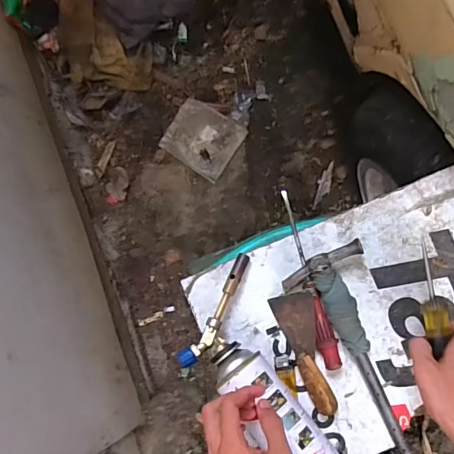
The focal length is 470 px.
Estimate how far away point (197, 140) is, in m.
1.079
